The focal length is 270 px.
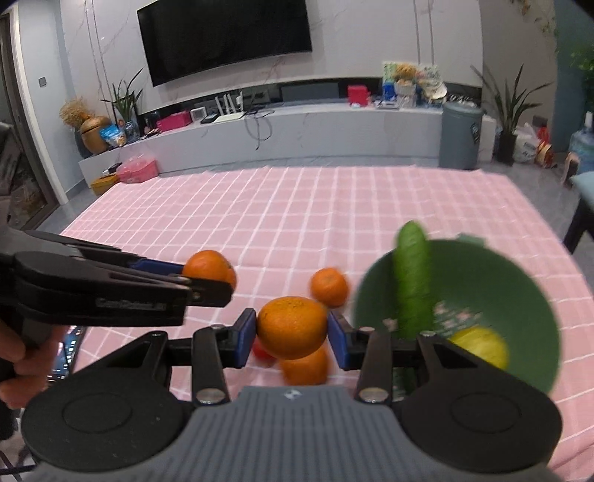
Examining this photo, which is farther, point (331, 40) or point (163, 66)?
point (163, 66)

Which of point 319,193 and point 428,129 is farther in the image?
point 428,129

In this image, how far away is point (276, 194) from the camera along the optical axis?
53.1 centimetres

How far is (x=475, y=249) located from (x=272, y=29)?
5.837 feet

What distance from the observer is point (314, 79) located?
1625 mm

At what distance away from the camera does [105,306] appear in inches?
3.42

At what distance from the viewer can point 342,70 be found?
60.16 inches

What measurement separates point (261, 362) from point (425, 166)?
158.0 cm

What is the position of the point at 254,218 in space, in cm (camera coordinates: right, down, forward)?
(-6.4, -5.3, 47.2)

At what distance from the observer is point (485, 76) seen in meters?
1.26

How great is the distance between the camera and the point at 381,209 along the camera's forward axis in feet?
1.46

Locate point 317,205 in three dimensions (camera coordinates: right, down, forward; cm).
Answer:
(4.5, -7.6, 47.7)

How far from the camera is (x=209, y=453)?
0.04 m

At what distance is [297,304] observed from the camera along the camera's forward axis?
0.14 meters

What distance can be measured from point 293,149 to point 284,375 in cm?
163.6

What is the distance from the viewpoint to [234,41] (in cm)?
140.8

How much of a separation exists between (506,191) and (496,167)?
1.37 metres

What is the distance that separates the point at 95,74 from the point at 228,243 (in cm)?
257.2

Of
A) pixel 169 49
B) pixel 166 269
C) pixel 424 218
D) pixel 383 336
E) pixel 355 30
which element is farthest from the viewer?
pixel 169 49

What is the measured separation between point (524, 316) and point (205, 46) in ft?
6.76

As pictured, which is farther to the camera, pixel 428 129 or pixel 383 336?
pixel 428 129

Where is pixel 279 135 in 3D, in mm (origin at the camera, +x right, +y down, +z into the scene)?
(-76, -712, 1641)

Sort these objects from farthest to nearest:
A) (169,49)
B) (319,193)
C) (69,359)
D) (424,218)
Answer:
(169,49) > (319,193) > (424,218) > (69,359)
